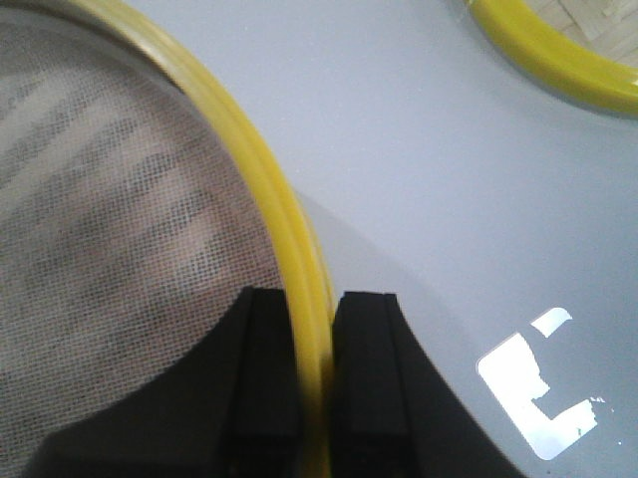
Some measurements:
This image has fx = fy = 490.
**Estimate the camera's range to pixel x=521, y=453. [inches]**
Around 8.8 in.

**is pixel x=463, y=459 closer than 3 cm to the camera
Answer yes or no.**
No.

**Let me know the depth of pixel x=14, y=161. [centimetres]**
Around 15.1 cm.

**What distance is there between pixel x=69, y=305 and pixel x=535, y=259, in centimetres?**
Around 20.3 cm.

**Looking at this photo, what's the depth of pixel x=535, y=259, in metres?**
Around 0.240 m.

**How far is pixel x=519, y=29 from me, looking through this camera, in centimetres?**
Around 24.4 cm.

